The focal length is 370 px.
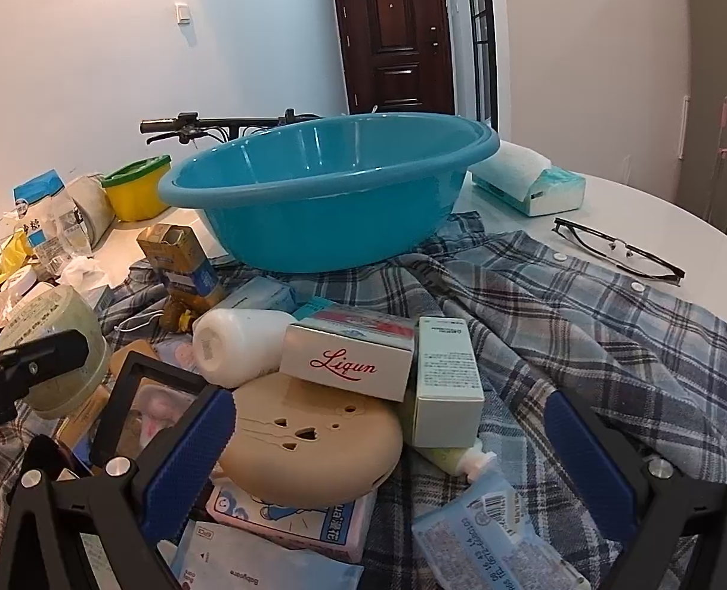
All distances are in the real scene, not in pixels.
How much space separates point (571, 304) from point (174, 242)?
0.959 ft

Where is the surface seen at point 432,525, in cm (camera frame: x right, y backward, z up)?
(2.4, -11.5, -8.6)

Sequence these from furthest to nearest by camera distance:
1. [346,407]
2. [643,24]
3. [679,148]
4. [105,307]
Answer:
[679,148] > [643,24] > [105,307] > [346,407]

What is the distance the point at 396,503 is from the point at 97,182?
0.71 meters

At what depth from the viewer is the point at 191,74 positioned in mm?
1164

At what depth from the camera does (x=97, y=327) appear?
159mm

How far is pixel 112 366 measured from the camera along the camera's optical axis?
22.6 cm

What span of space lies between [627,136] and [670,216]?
4.510 ft

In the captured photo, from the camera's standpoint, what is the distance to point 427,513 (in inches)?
4.91

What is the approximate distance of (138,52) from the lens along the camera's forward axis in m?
0.85

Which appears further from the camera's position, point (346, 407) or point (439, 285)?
point (439, 285)

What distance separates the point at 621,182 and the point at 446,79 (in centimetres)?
277.1

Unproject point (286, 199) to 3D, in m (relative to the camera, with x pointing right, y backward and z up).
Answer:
(-0.048, -0.216, 0.058)

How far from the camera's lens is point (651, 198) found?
38.4 centimetres

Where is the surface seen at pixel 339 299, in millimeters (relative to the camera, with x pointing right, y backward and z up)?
(-19, -291, -4)

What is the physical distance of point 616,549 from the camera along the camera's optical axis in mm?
97

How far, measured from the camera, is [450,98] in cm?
356.3

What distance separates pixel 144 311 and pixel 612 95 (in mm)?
1784

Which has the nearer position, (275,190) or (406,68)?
(275,190)

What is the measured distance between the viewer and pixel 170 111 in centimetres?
109.0

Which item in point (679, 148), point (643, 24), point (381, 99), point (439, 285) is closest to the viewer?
point (439, 285)

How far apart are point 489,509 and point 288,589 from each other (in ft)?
0.27

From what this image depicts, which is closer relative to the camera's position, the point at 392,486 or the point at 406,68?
the point at 392,486
